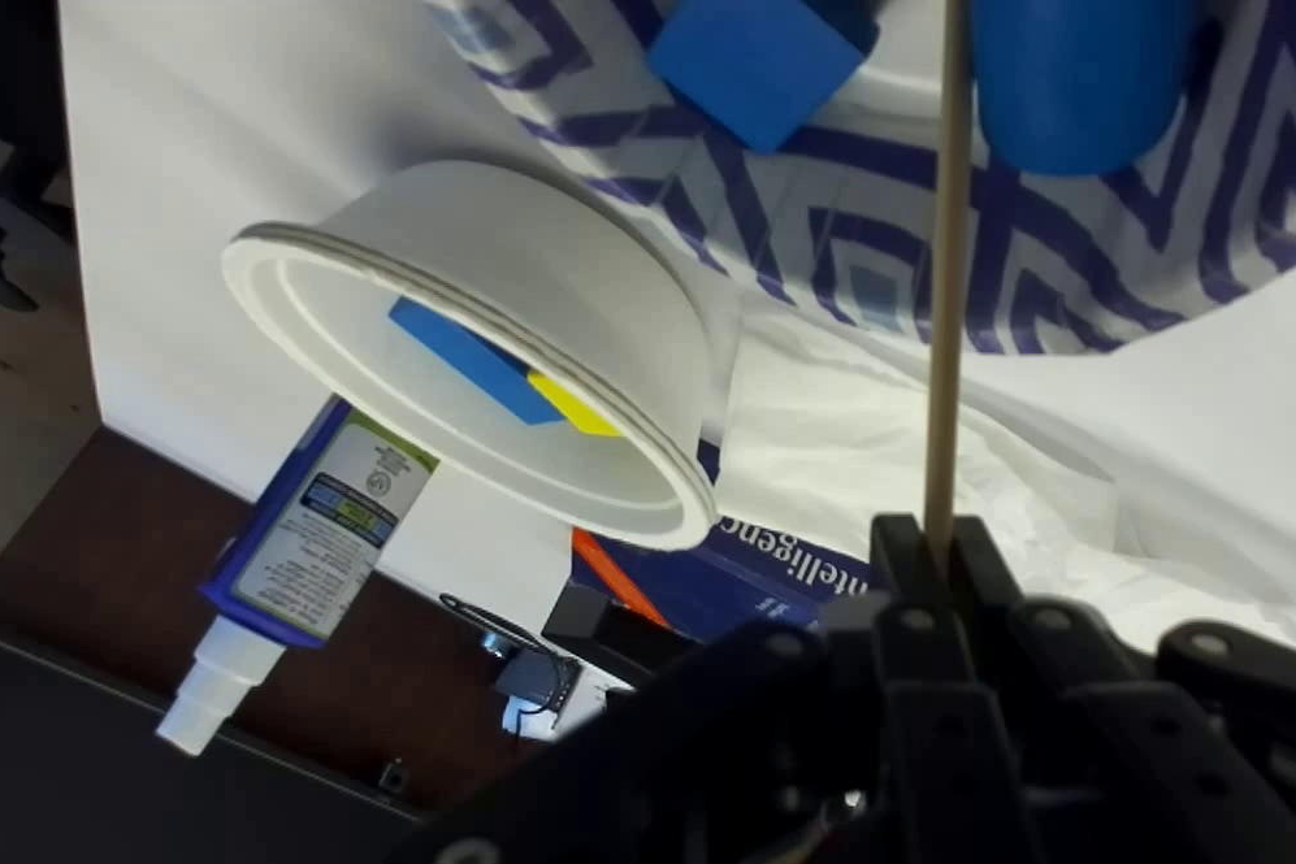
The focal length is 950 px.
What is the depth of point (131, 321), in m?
0.679
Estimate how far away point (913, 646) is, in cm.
12.1
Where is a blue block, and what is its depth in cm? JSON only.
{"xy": [528, 404], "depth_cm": 32.1}
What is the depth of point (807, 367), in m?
0.286
